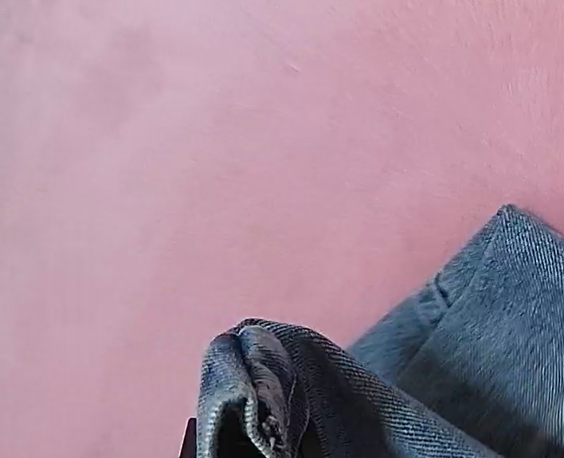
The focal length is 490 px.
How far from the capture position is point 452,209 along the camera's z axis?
17.9cm

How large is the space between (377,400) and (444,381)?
0.155 ft

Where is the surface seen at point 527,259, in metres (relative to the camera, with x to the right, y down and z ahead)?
(0.083, 0.007, 0.151)

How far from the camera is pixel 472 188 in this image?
0.575ft

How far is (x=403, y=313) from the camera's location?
169 millimetres

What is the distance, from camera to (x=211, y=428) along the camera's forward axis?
87 mm

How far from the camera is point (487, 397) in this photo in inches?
5.79

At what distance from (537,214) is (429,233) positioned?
0.04m

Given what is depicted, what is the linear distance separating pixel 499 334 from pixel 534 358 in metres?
0.01

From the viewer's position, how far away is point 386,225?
0.20 meters

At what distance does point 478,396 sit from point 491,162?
85 millimetres

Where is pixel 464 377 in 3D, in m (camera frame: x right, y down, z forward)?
(0.062, 0.047, 0.151)

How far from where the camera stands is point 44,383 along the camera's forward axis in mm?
363

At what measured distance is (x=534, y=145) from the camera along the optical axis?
6.40 inches

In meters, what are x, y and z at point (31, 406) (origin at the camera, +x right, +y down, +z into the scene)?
(-0.225, 0.154, 0.376)

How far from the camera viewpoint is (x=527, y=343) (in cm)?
14.3
